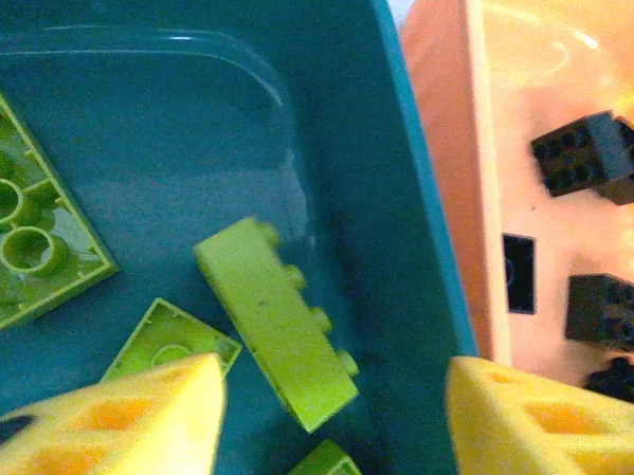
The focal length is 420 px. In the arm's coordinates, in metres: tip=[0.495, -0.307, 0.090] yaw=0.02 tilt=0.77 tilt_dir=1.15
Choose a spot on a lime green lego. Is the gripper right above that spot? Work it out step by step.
Lime green lego: at (277, 322)
Spot straight below the gripper: (293, 362)
Gap right in the picture: about -0.005 m
Gap up in the picture: about 0.012 m
Picture right, in the arm's axes = (cos(yaw), sin(yaw)) = (cos(0.02), sin(0.02)) = (1.000, 0.020)
Picture up, in the arm's axes = (-sin(yaw), cos(yaw)) = (-0.020, 1.000)
Move = gap right * picture right + gap up * picture up = -0.005 * (1.000, 0.020) + 0.012 * (-0.020, 1.000) = (-0.005, 0.012) m
New position = tip + move = (0.495, -0.307) + (-0.005, 0.012) = (0.490, -0.295) m
Length of the move = sqrt((-0.005)^2 + 0.012^2) = 0.013 m
Lined up (within 0.02 m)? 0.013 < 0.02, so yes
